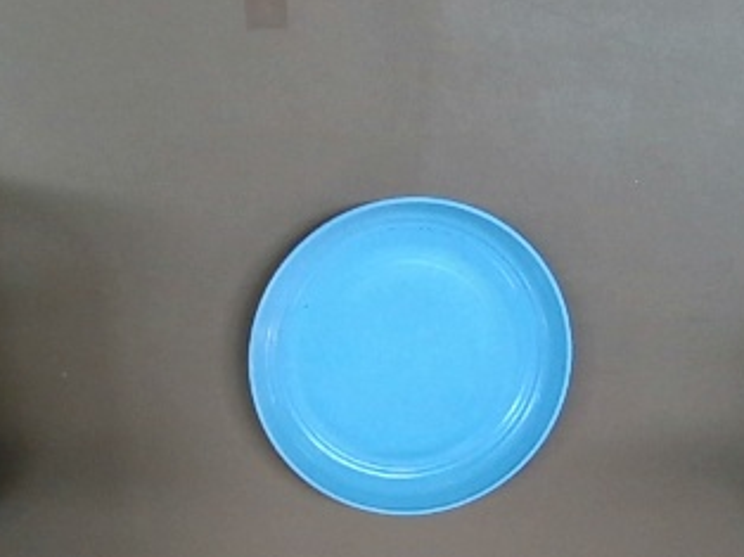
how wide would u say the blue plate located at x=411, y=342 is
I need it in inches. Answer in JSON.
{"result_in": 7.8}
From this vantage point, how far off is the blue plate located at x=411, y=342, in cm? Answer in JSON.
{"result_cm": 57.5}
